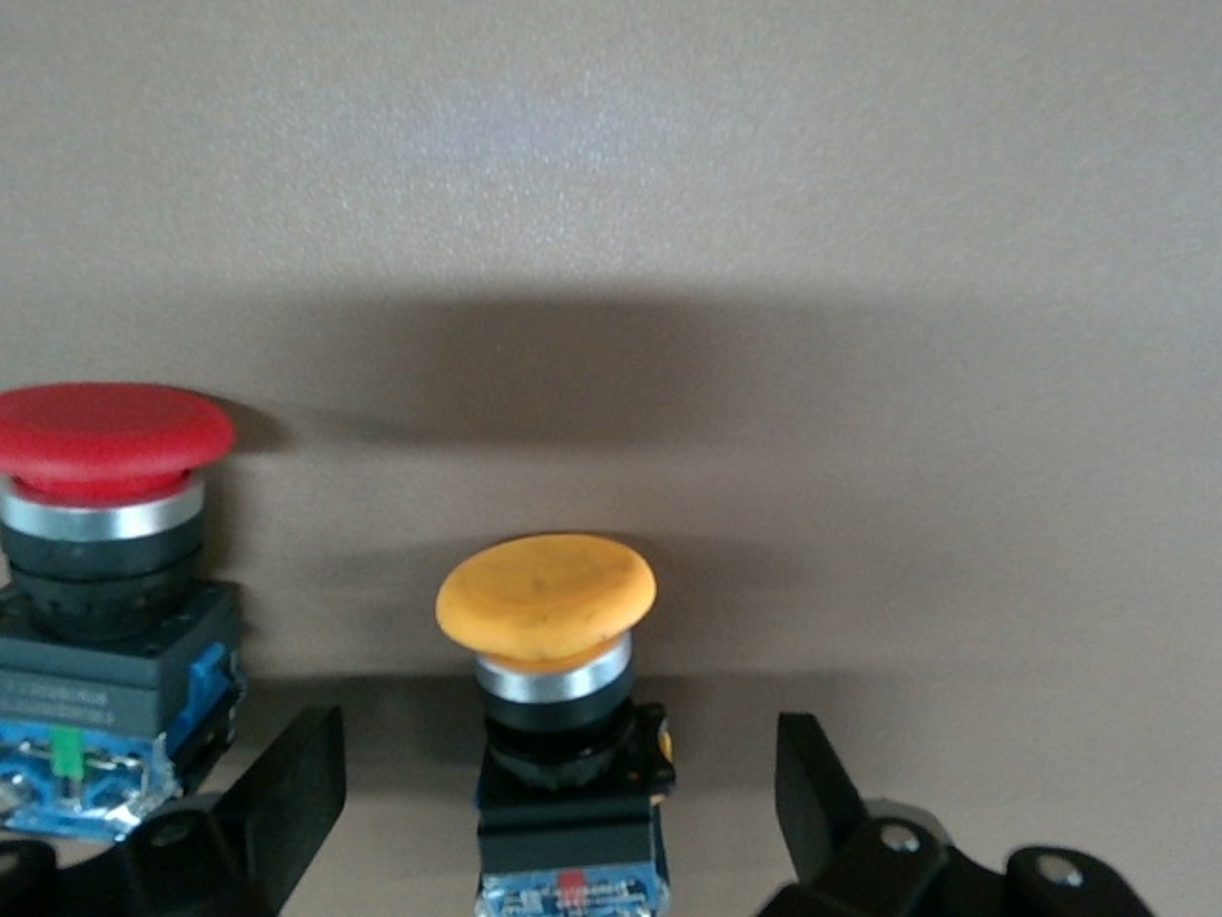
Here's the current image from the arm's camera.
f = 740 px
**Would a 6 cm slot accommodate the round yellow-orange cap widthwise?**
Yes.

